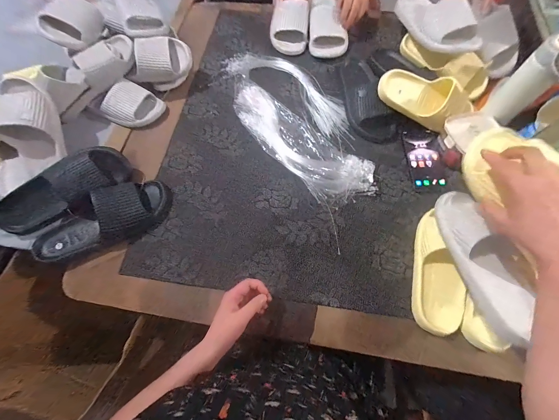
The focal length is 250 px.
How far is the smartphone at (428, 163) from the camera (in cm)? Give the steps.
Opposite edges: (418, 129), (433, 187)
Actual size across the line of sight ≈ 13.8 cm
Apparent size = sqrt((433 - 418)^2 + (187 - 129)^2) = 60 px
Distance = focal length * actual size / apparent size = 250 * 13.8 / 60 = 57.5 cm
